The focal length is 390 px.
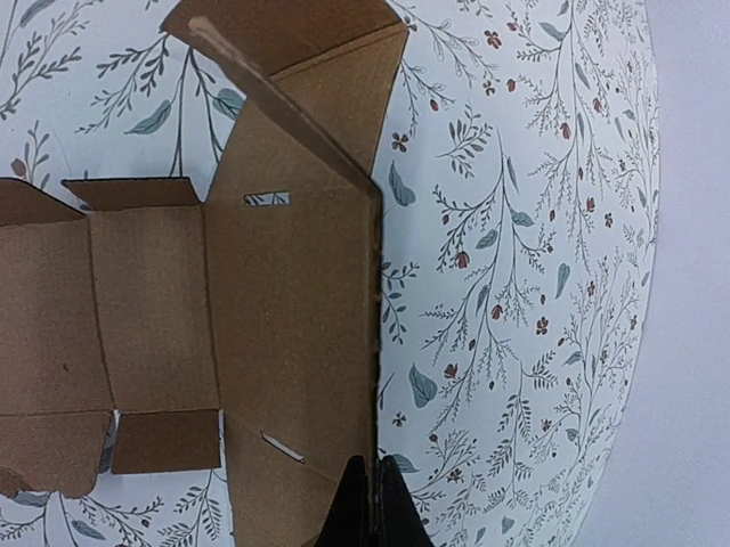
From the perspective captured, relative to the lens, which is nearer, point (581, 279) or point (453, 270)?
point (453, 270)

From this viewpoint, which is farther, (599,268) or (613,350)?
(613,350)

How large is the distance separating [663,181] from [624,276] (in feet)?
0.530

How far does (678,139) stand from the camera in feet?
1.227

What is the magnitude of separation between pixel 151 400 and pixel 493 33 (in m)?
0.336

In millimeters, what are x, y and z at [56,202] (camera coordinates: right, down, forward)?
(-140, -31, 134)

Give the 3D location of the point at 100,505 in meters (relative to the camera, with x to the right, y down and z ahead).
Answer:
(-0.157, 0.138, 0.163)

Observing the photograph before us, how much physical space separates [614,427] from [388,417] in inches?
14.28

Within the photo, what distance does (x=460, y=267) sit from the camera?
0.836 ft

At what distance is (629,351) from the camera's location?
392 mm

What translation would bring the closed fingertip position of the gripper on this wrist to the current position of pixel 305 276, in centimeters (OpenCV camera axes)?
(-2.1, -5.1, 3.1)

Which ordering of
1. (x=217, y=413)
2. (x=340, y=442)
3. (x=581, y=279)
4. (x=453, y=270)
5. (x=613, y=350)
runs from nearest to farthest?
1. (x=340, y=442)
2. (x=217, y=413)
3. (x=453, y=270)
4. (x=581, y=279)
5. (x=613, y=350)

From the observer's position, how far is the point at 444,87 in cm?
23.6

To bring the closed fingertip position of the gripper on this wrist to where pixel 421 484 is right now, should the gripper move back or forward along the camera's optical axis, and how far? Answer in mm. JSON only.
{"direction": "back", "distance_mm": 18}

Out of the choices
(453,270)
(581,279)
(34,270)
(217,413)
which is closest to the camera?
(34,270)

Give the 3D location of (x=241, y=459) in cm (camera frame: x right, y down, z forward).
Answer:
(-6.5, 9.7, 17.7)

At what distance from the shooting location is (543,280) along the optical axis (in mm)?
297

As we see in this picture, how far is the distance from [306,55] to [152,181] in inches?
3.40

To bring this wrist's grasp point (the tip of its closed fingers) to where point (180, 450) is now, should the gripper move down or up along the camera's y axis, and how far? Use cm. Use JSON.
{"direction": "down", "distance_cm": 3.8}

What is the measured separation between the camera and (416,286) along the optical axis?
0.241 meters

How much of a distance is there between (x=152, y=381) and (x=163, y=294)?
0.046m

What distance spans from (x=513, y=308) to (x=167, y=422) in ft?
0.812

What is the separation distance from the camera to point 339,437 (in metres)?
0.117

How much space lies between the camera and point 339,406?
0.117 meters

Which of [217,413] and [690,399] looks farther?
[690,399]

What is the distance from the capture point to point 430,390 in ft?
0.836

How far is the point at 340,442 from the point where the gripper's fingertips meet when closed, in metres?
0.026
